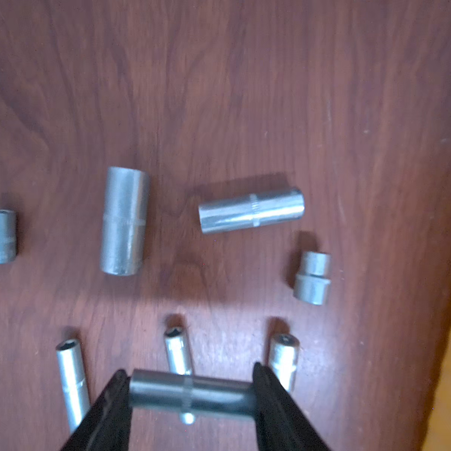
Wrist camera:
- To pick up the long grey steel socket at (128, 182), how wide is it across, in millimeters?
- Around 19 millimeters, I'd say.
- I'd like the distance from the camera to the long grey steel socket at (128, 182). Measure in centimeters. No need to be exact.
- Around 11 centimeters.
